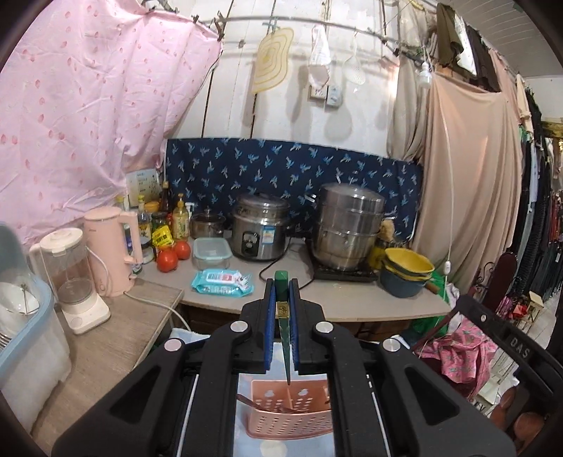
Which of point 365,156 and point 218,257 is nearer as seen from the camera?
point 218,257

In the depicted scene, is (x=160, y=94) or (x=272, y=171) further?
(x=272, y=171)

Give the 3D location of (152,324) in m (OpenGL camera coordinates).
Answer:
(-0.327, -0.244, -0.435)

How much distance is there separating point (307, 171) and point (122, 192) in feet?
2.955

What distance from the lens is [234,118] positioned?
1.072 meters

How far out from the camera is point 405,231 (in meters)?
1.036

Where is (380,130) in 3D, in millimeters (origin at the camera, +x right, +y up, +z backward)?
(593, 582, -1108)

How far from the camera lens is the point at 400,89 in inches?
36.96

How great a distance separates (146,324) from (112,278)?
17.6 cm

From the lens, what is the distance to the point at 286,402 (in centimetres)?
28.7

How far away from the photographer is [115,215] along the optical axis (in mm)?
456

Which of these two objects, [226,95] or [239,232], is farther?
[226,95]

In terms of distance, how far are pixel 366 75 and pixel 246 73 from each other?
2.323 ft

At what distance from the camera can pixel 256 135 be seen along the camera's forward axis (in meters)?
1.106

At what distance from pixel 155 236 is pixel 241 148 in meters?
0.590

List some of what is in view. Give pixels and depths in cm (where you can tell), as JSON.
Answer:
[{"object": "pink perforated utensil holder", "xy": [291, 414]}, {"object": "rice cooker", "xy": [258, 229], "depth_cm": 84.7}, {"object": "blender", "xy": [73, 277]}, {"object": "green chopstick", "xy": [282, 309], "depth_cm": 11.3}, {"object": "dish bin", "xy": [21, 316]}, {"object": "counter", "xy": [352, 299], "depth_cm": 73.0}]

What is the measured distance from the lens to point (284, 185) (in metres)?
1.084

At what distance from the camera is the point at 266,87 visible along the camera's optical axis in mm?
823
